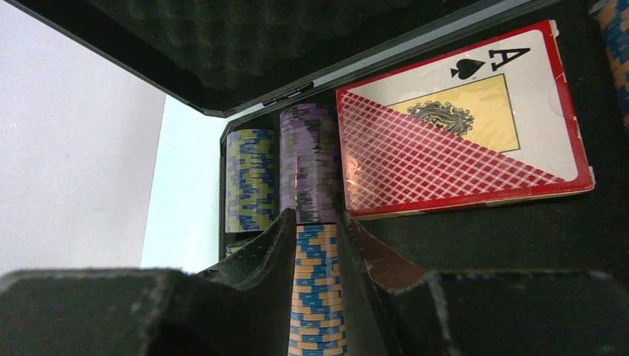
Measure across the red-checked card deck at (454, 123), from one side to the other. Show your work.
Actual size ≈ 6.5 cm
Opposite edges: (439, 56), (473, 205)
Size in pixels = √((473 − 439)² + (205 − 56)²) = 153 px
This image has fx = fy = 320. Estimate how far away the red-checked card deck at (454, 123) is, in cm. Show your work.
Distance from the camera = focal length × actual size ÷ size in pixels = 320 × 6.5 ÷ 153 = 13.6 cm
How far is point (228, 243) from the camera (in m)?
0.22
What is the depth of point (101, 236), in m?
0.43
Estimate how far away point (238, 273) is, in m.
0.07
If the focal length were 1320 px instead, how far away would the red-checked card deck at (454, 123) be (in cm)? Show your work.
Distance from the camera = focal length × actual size ÷ size in pixels = 1320 × 6.5 ÷ 153 = 56.1 cm
